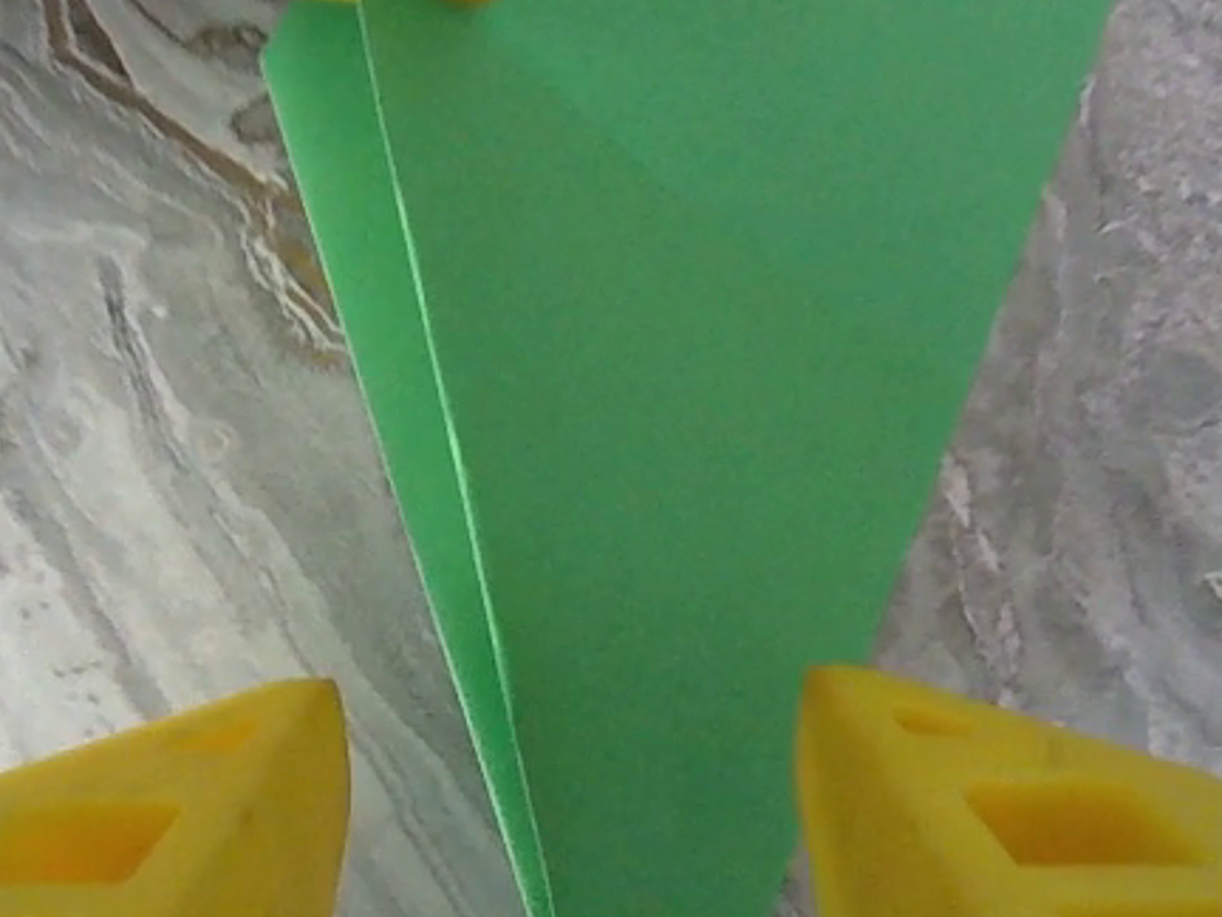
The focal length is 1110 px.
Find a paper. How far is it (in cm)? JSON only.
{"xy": [668, 216], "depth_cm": 12.3}
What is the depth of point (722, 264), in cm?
12.5
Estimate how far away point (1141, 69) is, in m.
0.15
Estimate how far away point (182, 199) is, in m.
0.13
